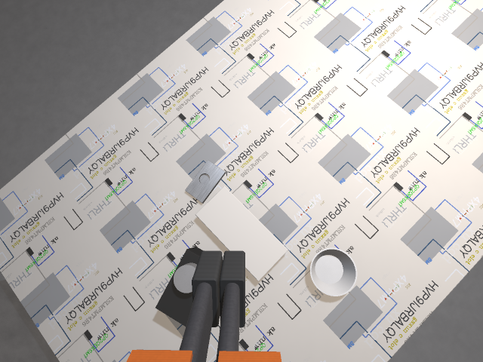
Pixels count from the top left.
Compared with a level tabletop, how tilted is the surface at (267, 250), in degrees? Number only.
0
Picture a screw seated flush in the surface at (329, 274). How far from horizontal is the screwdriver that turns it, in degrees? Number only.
90
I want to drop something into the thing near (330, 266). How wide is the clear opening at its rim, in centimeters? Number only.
6.7
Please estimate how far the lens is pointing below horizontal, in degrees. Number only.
78
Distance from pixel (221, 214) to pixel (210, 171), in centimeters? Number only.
8.3
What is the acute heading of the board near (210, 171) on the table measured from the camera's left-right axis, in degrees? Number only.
54
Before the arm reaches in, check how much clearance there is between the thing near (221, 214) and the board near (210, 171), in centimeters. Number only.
0.9
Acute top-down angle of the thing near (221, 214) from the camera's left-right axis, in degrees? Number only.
45
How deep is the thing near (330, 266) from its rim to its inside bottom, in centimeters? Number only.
2.4
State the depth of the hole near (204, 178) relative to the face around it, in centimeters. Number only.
0.5
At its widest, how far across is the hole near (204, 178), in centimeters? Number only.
2.0
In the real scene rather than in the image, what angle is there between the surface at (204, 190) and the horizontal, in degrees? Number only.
0
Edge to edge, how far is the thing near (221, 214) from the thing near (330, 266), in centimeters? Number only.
3.9
